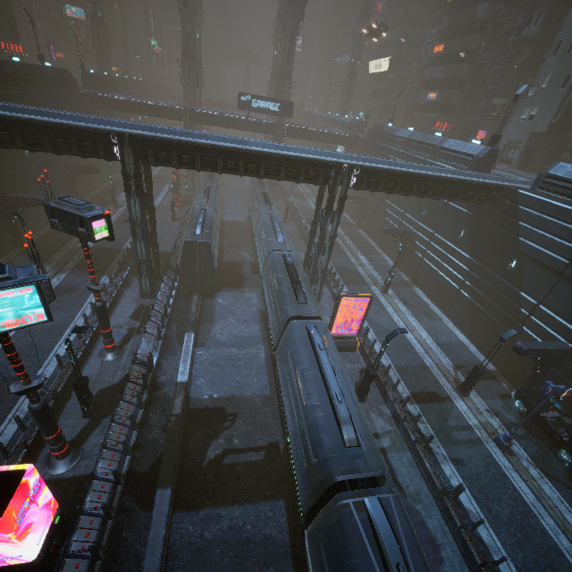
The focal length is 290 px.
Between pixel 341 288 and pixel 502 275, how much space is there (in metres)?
12.5

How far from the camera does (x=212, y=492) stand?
13422 millimetres

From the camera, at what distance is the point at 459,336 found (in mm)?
24891

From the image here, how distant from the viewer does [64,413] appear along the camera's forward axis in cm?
1438

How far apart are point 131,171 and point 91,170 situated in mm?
22212

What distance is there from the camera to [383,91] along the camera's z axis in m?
63.9

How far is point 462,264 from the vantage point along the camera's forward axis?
25.7 m

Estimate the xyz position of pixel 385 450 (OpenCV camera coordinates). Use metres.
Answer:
(5.32, 8.80, 15.26)

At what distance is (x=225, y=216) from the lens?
43.4 metres

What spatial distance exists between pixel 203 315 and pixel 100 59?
57.8m

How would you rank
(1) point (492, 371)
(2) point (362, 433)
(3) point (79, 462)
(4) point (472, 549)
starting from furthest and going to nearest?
(1) point (492, 371) > (2) point (362, 433) > (3) point (79, 462) > (4) point (472, 549)

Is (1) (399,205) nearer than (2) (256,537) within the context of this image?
No

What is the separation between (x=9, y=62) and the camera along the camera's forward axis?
85.1ft

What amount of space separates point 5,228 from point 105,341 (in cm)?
1793

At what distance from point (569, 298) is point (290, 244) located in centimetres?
2552

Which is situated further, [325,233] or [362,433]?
[325,233]

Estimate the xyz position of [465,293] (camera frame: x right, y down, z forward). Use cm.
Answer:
(1573, 67, 2511)

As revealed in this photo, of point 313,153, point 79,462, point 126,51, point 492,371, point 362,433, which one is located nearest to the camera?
point 79,462

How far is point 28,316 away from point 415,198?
34.5m

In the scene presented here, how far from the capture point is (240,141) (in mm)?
18750

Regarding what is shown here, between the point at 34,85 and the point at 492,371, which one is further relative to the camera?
the point at 34,85

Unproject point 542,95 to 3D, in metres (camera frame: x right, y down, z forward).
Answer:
(28.08, -20.85, 31.25)

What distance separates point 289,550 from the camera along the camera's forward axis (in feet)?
39.8
